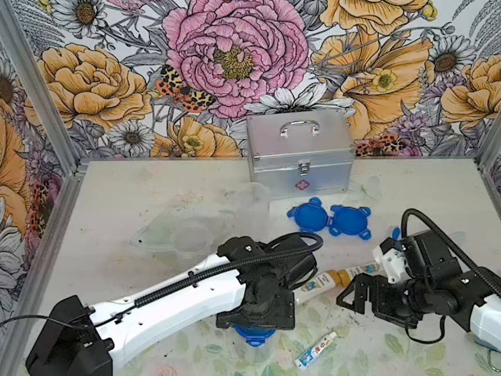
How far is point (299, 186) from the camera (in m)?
1.120
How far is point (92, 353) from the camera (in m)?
0.427
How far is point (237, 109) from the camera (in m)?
1.144
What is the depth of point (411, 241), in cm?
67.4
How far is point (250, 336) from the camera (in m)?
0.754
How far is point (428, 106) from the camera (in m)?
1.143
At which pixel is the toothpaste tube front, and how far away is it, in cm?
(306, 357), 87.2 cm
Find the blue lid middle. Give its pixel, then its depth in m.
(348, 220), 1.102 m
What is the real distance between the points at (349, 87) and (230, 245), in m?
0.671
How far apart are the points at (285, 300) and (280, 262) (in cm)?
12.7
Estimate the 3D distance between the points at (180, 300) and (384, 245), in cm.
44.1
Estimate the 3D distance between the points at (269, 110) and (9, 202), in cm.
65.6
